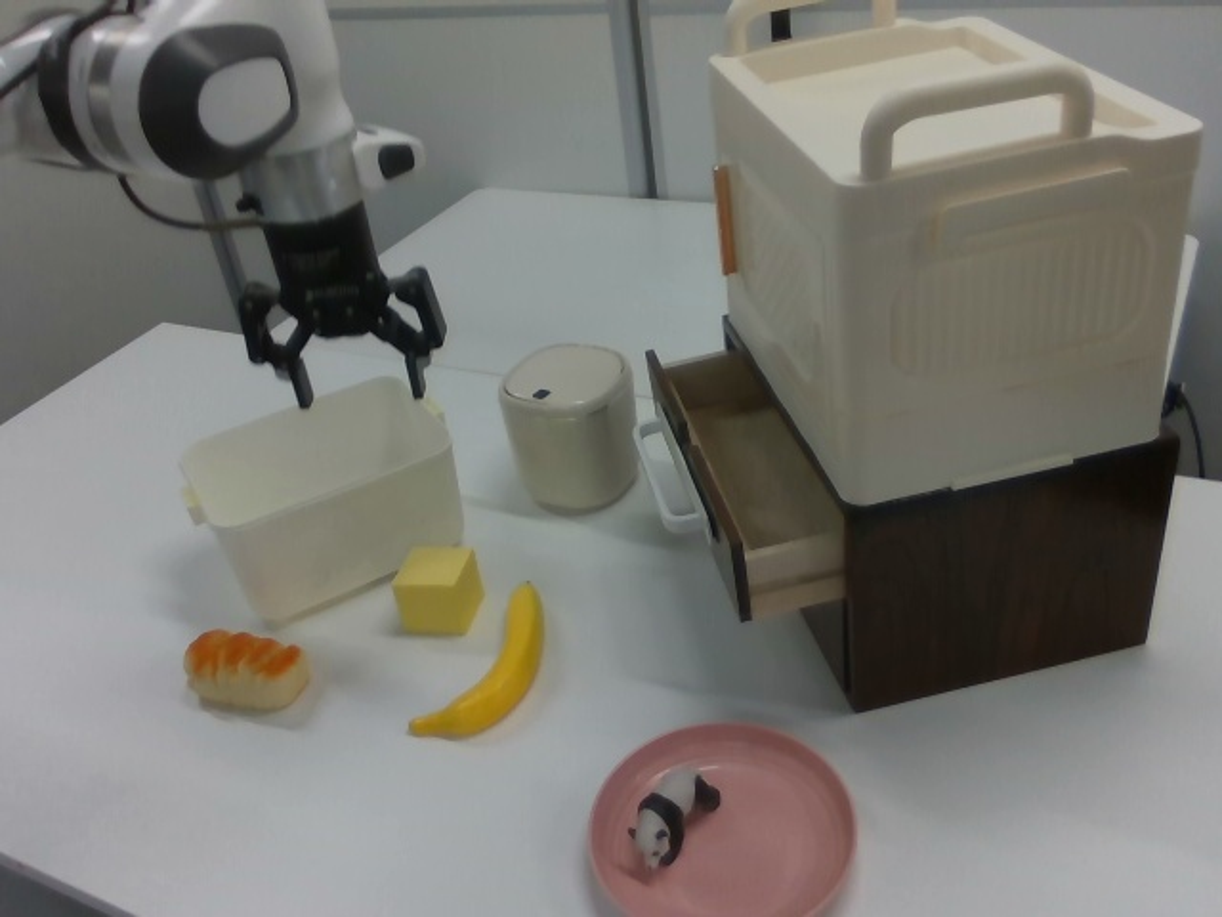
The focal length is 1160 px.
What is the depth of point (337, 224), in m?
0.821
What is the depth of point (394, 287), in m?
0.873
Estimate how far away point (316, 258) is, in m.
0.826
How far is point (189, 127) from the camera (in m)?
0.682
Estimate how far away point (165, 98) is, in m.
0.672
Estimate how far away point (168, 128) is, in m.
0.678
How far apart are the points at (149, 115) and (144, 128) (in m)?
0.009
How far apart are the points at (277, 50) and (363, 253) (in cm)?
16.3
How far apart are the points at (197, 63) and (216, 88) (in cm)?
1.7
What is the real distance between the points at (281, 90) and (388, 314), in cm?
21.6
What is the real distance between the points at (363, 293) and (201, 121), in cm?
20.8
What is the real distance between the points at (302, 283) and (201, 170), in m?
0.142
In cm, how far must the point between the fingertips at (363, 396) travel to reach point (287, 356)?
6.9
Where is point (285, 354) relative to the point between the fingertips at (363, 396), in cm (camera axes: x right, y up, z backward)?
-5.3, 3.1, 3.6
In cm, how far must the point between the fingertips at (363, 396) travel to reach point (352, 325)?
7.1
